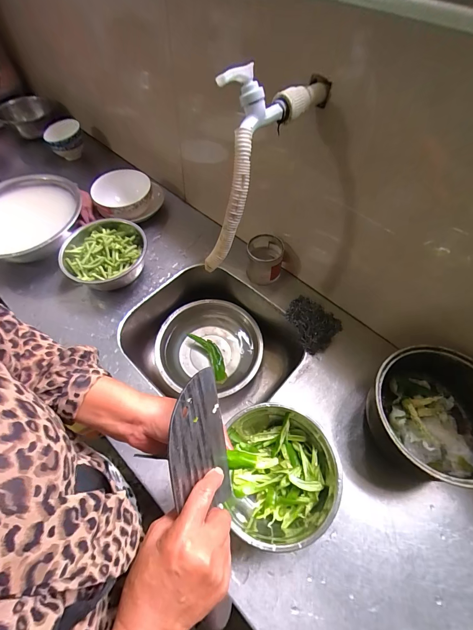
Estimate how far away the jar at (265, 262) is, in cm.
71.0
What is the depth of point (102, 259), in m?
0.662
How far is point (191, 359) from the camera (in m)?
0.731
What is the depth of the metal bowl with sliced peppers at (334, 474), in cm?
48.2
